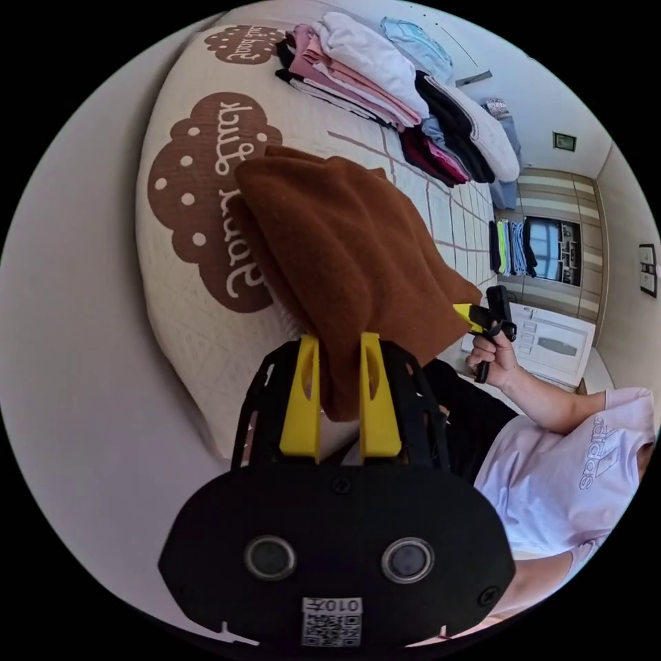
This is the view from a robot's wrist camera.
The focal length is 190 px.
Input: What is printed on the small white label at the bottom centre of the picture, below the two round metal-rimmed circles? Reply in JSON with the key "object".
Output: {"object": "QR code"}
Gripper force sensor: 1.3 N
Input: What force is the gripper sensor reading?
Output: 1.3 N
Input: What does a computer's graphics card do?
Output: It processes and produces the images shown on the computer's screen.
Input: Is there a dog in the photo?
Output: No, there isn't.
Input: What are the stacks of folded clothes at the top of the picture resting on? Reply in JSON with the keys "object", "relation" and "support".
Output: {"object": "stacks of folded clothes", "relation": "on", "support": "bed"}
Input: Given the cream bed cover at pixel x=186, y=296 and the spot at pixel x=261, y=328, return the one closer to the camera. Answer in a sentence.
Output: It's the cream bed cover at pixel x=186, y=296.
